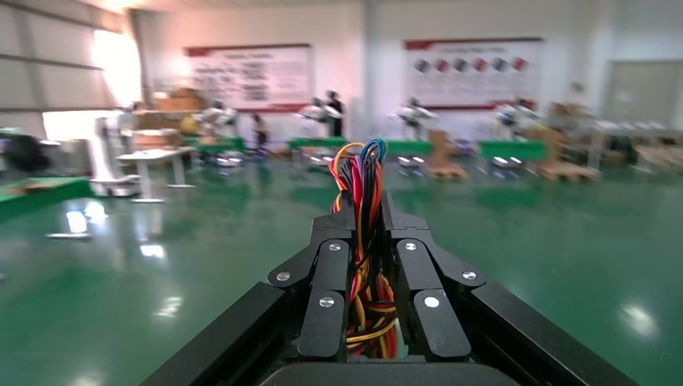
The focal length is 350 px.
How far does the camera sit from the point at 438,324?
0.08 metres
